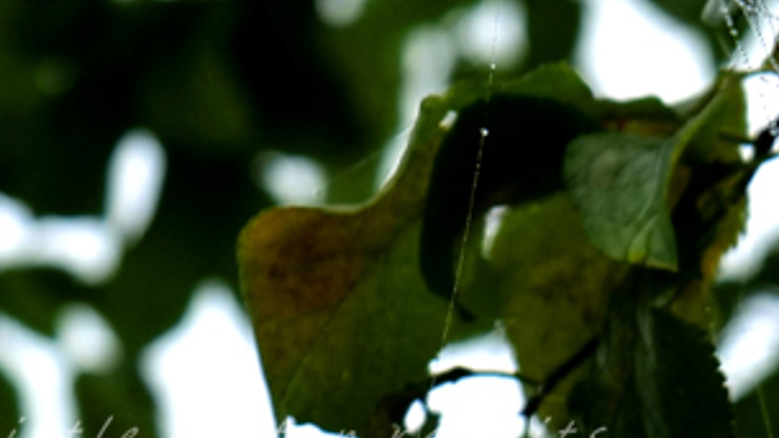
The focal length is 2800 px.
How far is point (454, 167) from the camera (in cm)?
47.0
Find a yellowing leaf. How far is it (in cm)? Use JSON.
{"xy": [344, 295], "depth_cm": 48.1}
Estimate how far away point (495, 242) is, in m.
0.501
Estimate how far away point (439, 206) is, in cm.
47.1
